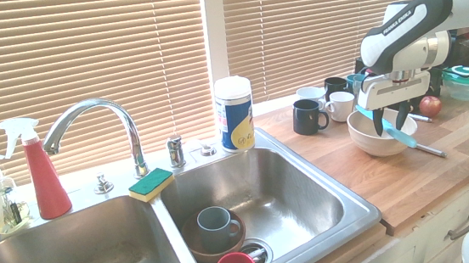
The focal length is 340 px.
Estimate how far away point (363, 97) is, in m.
0.826
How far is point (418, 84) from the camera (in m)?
0.862
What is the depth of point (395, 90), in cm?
84.1
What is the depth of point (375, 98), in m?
0.827
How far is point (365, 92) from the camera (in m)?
0.816
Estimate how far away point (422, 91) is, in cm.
87.7
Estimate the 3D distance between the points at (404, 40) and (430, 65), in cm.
15.1
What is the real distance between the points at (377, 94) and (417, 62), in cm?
15.9
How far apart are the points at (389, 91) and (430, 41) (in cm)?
19.1
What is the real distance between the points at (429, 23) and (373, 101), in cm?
31.5
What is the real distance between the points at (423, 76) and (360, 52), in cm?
24.9
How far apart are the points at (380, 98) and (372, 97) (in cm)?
2.6
